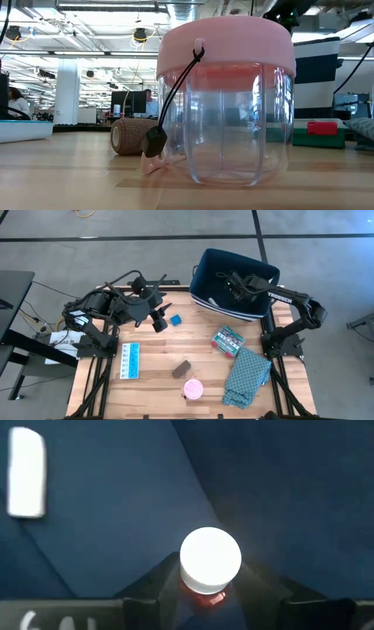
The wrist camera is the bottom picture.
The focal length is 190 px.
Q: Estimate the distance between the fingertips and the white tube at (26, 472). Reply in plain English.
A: Right now, the white tube at (26, 472) is 181 mm from the gripper tips.
